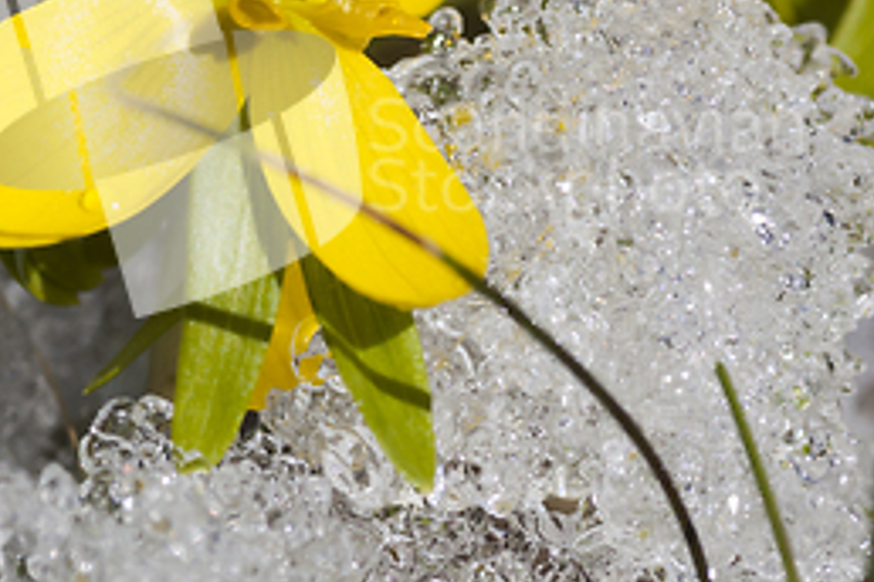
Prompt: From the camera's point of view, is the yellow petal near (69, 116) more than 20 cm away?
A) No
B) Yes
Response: A

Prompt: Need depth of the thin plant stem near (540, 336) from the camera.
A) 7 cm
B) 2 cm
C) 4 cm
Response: A

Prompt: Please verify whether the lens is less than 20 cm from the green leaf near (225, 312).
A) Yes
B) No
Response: A

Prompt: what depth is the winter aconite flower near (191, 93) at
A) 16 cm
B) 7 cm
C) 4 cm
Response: B

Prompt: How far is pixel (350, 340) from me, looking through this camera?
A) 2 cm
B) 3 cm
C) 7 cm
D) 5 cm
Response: C

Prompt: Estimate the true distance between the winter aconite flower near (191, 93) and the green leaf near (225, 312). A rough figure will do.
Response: 1 cm

